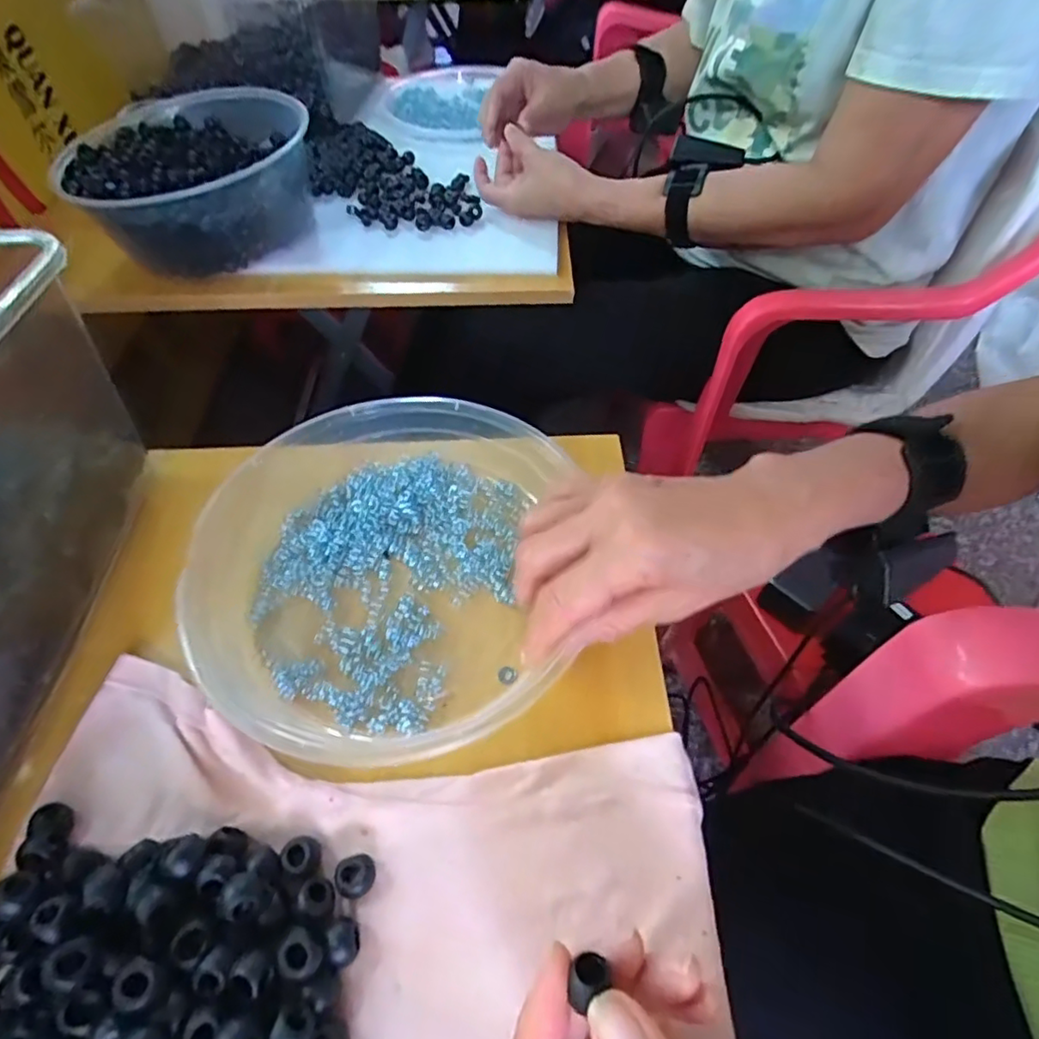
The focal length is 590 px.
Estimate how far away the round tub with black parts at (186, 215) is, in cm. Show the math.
Endpoints: (49, 181), (307, 181)
Real size ≈ 25.4 cm
Size in the image = 307 - 49 = 258 px
Distance = focal length · real size / size in the image = 590 · 25.4 / 258 = 58.1 cm
